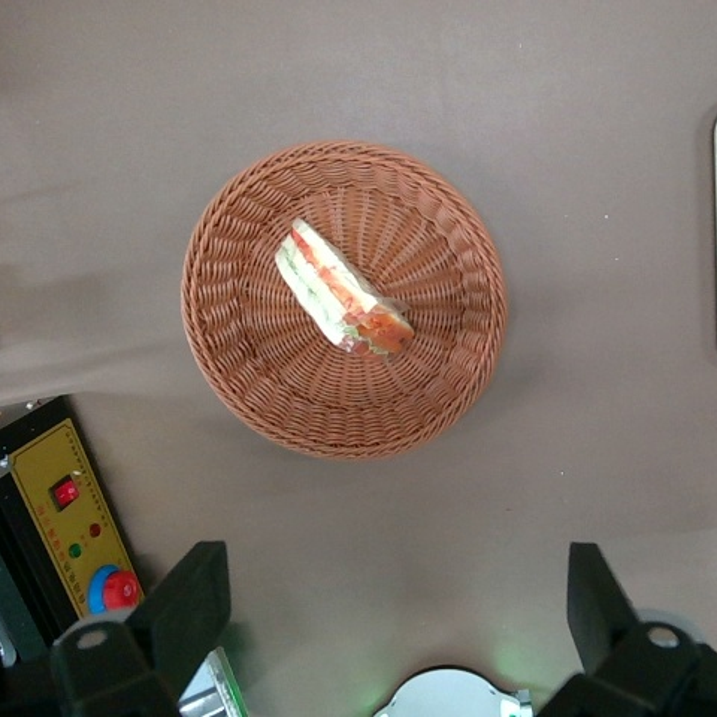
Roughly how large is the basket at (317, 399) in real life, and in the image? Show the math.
True size ≈ 29.0 cm
Edge pixels: (182, 300), (505, 300)
Apparent size = 505 - 182 = 323 px
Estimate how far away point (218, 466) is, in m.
0.628
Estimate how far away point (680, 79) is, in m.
0.523
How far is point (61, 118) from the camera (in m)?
0.523
